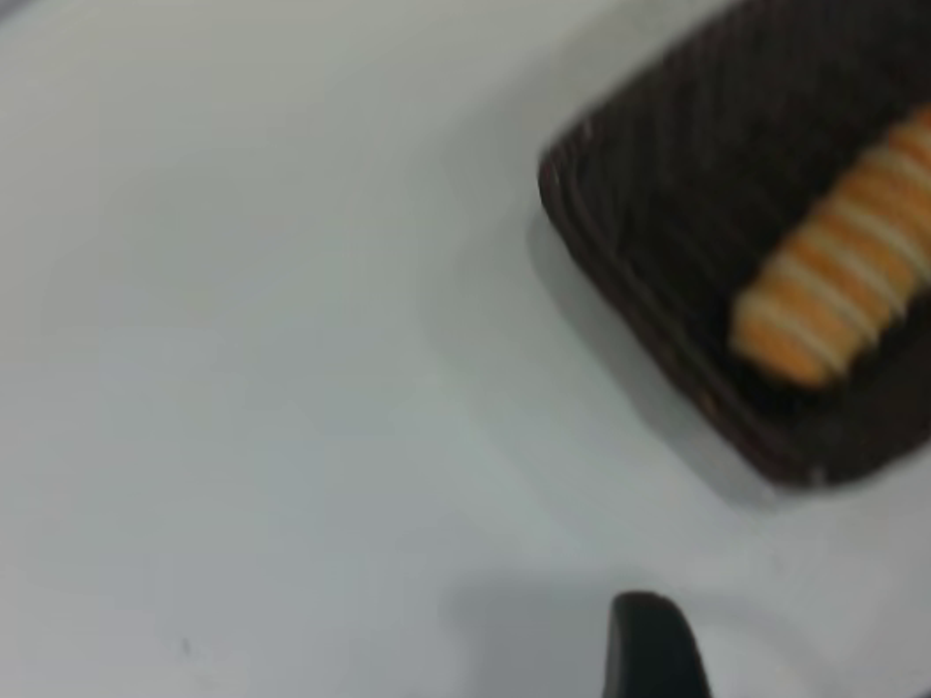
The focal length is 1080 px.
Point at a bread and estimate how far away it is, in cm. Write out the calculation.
Pixel: (873, 245)
Edge pixels: (820, 201), (920, 293)
Size in pixels = √((920 - 820)² + (293 - 201)²) = 136 px
True size ≈ 6.0 cm
Depth = focal length · true size / size in pixels = 1080 · 6.0 / 136 = 47.6 cm
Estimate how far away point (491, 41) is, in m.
0.58
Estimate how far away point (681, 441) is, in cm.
53.8
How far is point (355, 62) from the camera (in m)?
0.59
